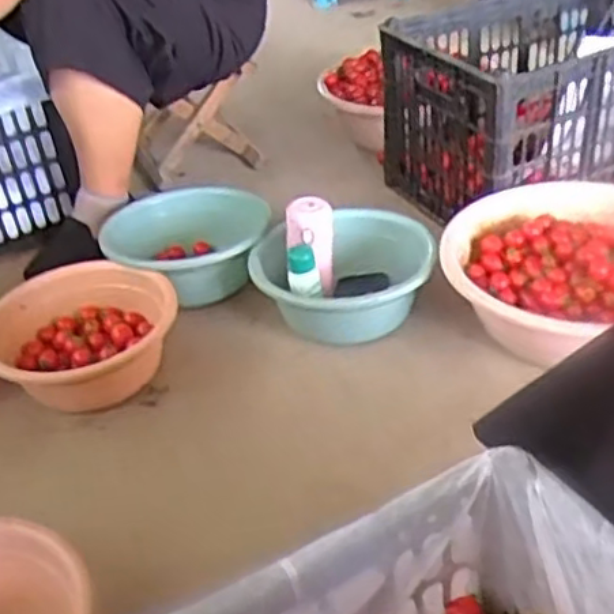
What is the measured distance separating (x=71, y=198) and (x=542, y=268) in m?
0.776

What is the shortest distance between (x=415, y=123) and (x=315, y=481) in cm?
70.3

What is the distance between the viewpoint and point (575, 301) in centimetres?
104.9

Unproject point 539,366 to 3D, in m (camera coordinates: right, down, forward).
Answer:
(0.300, 0.078, 1.054)

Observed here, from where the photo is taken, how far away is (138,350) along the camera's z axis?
1.036 m

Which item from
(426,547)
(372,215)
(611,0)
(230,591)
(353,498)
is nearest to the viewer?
(230,591)

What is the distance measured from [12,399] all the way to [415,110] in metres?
0.811

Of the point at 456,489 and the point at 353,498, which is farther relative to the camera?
the point at 353,498

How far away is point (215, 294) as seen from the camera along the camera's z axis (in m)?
1.175

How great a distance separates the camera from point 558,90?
3.945 ft

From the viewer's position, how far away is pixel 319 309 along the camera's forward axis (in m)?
1.071

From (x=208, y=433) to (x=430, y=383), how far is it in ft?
0.964

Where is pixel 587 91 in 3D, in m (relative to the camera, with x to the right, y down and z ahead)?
(0.413, -0.315, 1.228)

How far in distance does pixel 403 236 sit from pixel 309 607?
75.1 cm

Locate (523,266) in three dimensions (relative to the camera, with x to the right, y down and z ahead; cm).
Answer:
(29.4, -5.5, 111.9)

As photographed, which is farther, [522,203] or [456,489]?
[522,203]

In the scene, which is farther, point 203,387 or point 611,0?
point 611,0

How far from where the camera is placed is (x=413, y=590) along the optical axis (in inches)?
22.53

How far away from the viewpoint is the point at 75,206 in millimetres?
1329

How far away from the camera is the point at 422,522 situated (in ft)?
1.799

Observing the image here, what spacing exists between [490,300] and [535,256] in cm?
11.0

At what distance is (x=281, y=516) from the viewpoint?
0.995 metres

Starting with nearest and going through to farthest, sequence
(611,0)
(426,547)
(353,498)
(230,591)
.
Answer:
(230,591)
(426,547)
(353,498)
(611,0)
